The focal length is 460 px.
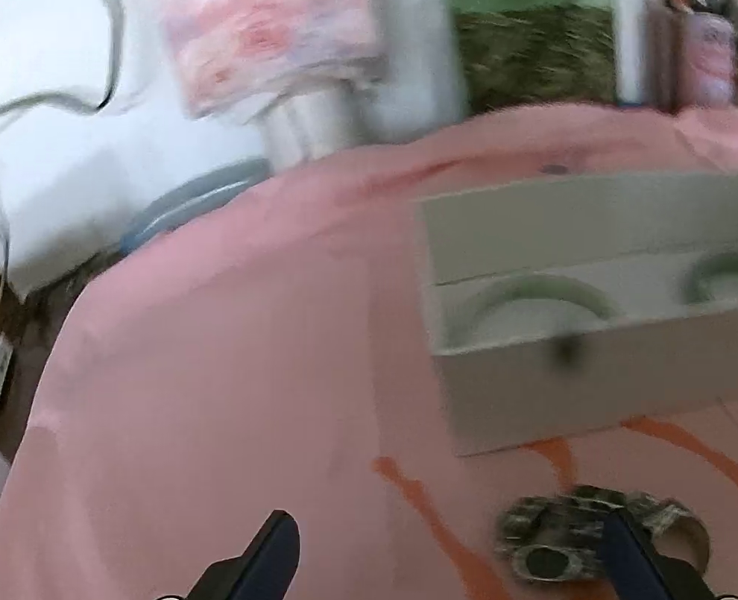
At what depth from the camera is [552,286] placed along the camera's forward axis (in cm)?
18.7

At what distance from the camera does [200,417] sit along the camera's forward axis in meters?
0.187

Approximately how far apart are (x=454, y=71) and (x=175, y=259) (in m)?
0.263

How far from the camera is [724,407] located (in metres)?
0.122

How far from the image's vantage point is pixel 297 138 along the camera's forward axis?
29.7cm

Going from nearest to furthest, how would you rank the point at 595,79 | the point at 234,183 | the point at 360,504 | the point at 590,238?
the point at 360,504 < the point at 590,238 < the point at 595,79 < the point at 234,183

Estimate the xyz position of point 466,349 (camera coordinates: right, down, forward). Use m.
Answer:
(0.024, 0.012, 0.112)

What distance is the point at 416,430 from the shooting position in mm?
152

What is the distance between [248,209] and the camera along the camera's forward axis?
0.959ft

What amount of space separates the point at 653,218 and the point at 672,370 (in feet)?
0.331

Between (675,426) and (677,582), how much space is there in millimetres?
80

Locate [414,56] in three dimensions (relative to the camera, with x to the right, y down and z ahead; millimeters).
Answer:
(28, -207, 347)

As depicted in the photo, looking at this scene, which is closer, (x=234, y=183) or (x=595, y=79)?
(x=595, y=79)

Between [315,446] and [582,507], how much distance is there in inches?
3.69

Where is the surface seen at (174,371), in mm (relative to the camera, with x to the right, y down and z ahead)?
(-100, 32, 217)

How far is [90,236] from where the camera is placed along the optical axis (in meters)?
0.432

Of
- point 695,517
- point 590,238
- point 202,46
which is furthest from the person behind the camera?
point 202,46

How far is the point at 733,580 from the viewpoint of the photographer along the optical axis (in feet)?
0.256

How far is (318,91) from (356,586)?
277 mm

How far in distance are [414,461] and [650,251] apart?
0.154m

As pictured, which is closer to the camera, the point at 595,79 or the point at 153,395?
the point at 153,395

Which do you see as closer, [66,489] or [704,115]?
[66,489]

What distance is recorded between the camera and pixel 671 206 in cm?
17.9
